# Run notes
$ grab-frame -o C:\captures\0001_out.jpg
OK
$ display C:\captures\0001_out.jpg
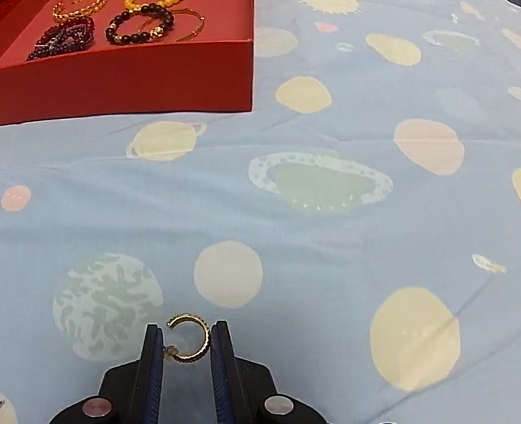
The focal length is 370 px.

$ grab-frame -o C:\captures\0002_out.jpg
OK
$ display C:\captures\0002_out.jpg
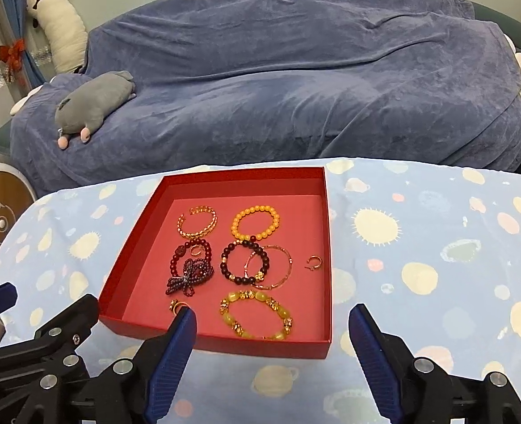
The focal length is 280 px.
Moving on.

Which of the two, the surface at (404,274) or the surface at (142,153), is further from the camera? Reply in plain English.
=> I'd go with the surface at (142,153).
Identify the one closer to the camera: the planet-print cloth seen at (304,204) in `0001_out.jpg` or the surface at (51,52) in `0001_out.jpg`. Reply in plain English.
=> The planet-print cloth seen at (304,204) in `0001_out.jpg`, I think.
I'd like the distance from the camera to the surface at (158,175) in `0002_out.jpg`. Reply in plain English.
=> Looks like 50.6 cm.
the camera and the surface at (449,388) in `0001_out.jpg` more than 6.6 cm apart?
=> yep
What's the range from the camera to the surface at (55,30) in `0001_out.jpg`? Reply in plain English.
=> The camera is 26.8 cm from the surface at (55,30) in `0001_out.jpg`.
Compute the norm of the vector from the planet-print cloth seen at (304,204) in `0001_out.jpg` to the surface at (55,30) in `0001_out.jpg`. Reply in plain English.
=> Somewhere around 27.6 cm.
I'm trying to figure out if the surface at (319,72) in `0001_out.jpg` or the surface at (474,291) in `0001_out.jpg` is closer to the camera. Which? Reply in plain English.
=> The surface at (474,291) in `0001_out.jpg` is in front.
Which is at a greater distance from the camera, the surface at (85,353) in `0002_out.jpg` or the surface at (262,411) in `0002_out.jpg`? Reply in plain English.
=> It's the surface at (85,353) in `0002_out.jpg`.
